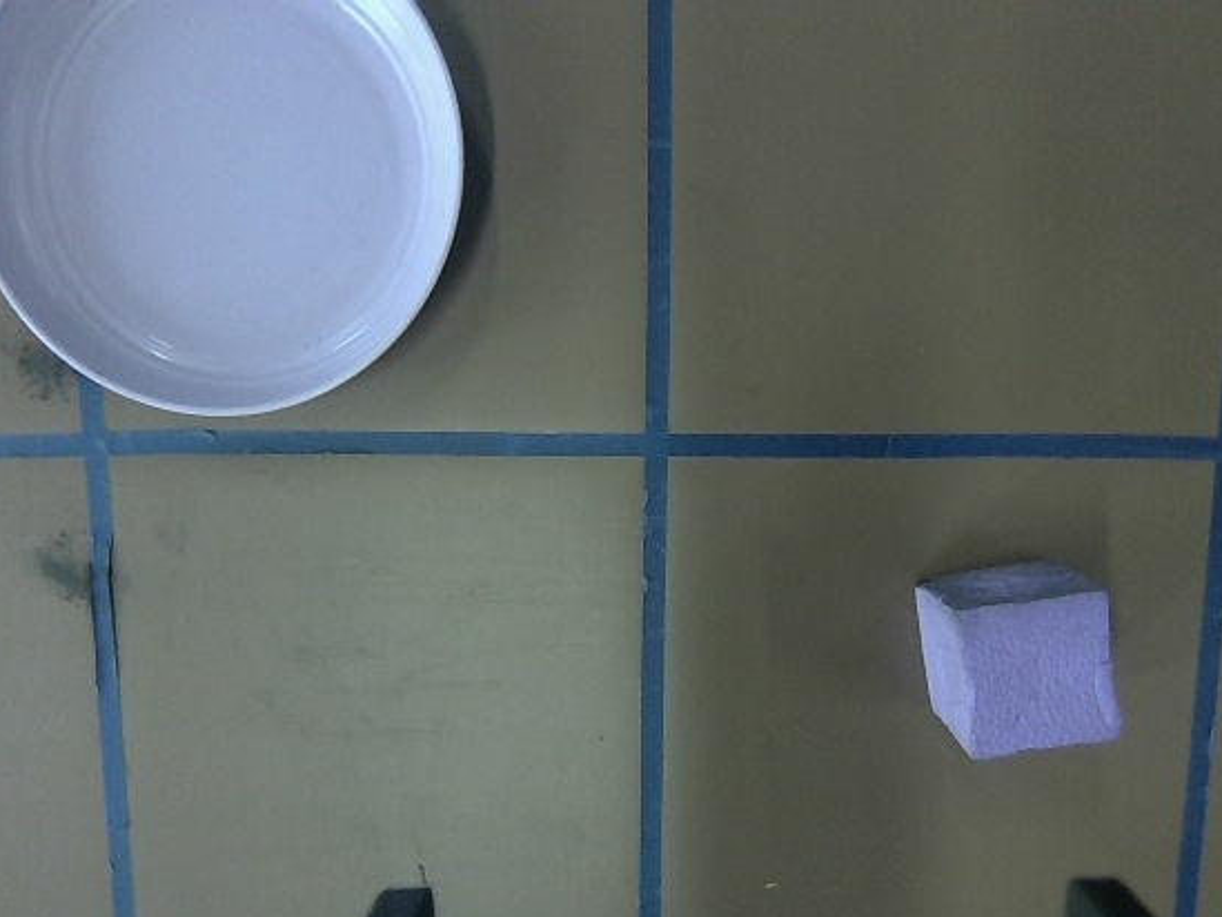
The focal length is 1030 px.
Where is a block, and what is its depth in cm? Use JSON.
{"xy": [1016, 635], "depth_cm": 37.9}
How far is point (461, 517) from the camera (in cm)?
44.0
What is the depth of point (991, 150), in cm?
41.5
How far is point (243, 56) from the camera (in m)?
0.413
